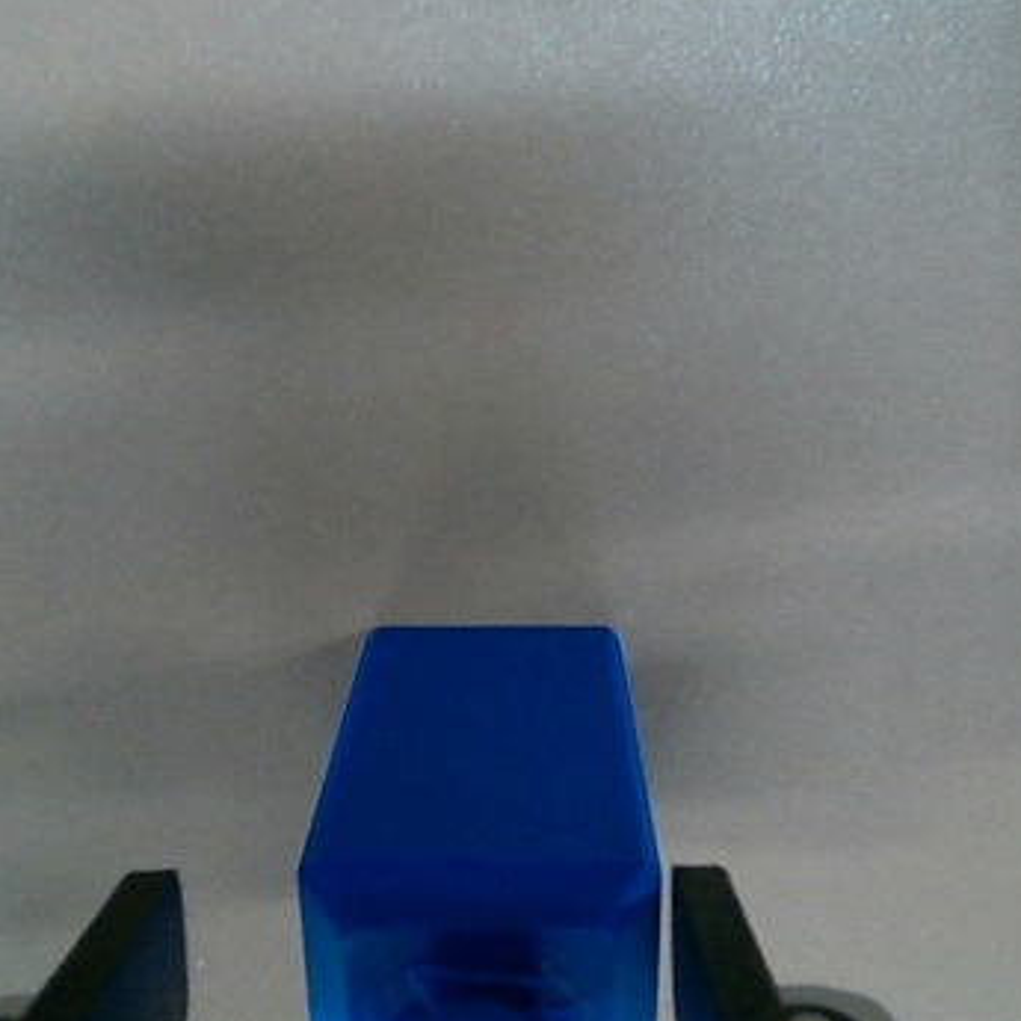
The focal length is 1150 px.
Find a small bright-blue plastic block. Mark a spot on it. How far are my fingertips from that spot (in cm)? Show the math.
Where the fingertips would meet: pixel (435, 885), depth ~ 15.5 cm
Small bright-blue plastic block: pixel (477, 877), depth ~ 13.3 cm
Ahead = object depth - fingertip depth = 13.3 - 15.5 = -2.2 cm
Right of the fingertips ~ 0.6 cm
Down from the fingertips ~ -0.8 cm
Total distance = sqrt(ahead**2 + right**2 + down**2) = sqrt((-2.2)**2 + 0.6**2 + (-0.8)**2) = 2.4 cm
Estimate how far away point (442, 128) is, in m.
0.176
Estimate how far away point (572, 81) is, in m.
0.174
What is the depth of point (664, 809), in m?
0.208
